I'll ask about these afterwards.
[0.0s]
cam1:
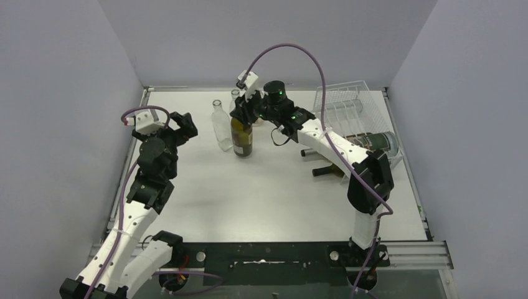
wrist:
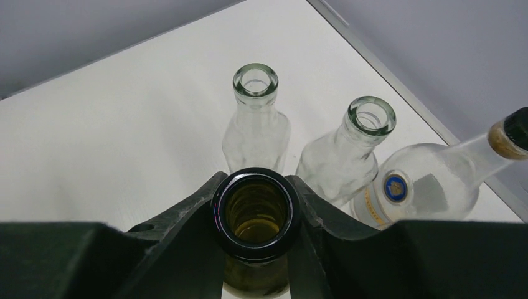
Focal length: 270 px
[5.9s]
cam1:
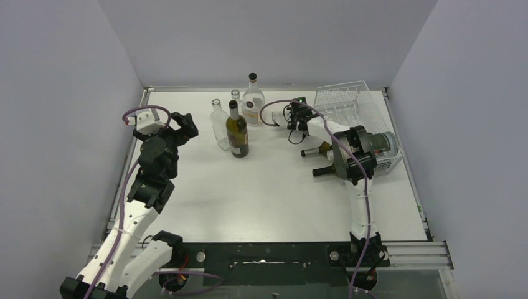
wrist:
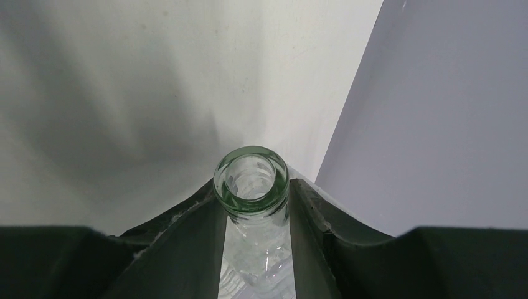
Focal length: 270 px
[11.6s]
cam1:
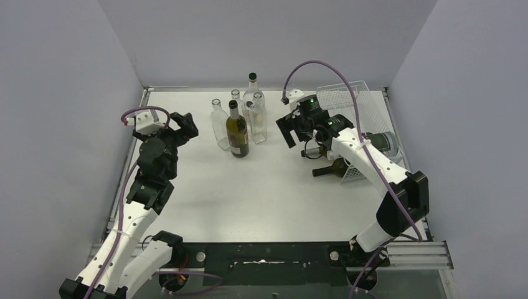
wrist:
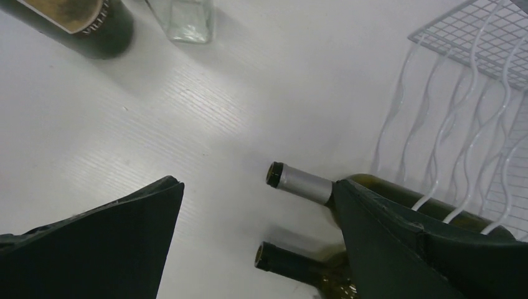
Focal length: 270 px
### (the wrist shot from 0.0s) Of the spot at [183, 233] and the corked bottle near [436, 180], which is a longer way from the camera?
corked bottle near [436, 180]

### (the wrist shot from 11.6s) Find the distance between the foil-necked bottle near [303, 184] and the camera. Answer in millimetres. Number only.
287

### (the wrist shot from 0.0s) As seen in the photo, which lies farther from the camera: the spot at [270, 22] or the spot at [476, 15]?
spot at [270, 22]

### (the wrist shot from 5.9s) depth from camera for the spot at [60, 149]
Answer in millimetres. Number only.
84

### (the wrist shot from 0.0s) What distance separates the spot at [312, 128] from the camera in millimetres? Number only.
446

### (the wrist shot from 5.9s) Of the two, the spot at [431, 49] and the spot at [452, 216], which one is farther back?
spot at [452, 216]

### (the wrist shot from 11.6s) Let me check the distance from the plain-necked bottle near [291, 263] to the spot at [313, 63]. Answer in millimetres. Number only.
237

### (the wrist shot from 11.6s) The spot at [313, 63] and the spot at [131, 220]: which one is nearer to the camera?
spot at [131, 220]

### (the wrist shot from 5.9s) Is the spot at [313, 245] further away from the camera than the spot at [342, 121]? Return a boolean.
False

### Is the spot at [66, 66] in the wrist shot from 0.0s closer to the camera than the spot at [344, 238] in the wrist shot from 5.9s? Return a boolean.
False

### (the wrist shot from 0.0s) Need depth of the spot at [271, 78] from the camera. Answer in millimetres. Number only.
174

